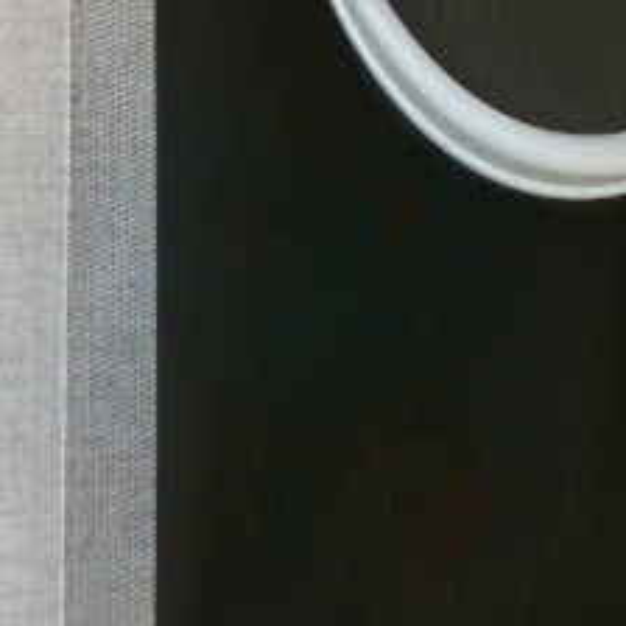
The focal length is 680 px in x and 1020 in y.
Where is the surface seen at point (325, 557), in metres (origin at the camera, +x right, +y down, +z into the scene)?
(0.001, 0.080, 0.336)

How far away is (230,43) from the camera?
35.5cm

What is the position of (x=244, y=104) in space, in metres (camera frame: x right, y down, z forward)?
(-0.040, -0.072, 0.352)

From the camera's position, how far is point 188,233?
34.4cm

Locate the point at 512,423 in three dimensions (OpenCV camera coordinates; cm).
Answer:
(9.7, 3.7, 35.2)

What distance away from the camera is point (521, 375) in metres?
0.35

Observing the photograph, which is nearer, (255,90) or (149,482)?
(149,482)

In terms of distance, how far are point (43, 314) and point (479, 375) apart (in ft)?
0.71

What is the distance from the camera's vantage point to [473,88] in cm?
35.1

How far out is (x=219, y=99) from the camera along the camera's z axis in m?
0.35

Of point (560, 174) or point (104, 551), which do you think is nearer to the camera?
point (104, 551)

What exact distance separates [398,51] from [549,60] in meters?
0.08

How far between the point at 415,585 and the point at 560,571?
74 mm

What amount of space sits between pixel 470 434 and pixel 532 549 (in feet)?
0.16

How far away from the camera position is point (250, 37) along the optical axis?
35.6cm

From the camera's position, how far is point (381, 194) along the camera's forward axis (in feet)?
1.17

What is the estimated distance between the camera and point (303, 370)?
34.3 cm

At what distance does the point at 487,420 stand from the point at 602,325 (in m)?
0.07

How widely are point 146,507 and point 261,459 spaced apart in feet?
0.18

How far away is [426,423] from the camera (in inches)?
13.69
